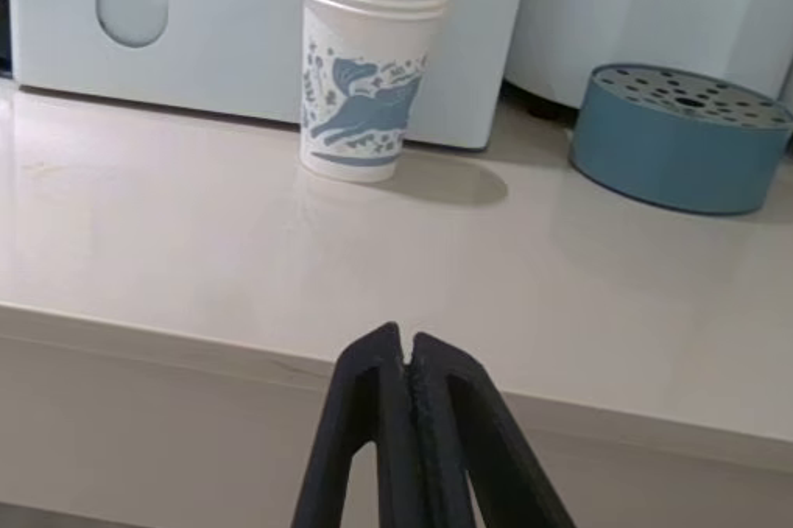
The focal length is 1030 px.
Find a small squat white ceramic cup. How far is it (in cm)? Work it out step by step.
Position in the image: (370, 19)
Edges: (303, 61), (420, 78)
Span in pixels = sqrt((420 - 303)**2 + (78 - 61)**2) = 118 px
Actual span ~ 5.9 cm
Depth = focal length * actual span / span in pixels = 1030 * 5.9 / 118 = 51.5 cm
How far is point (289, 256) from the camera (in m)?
0.456
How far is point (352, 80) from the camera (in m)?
0.507
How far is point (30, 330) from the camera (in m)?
0.392
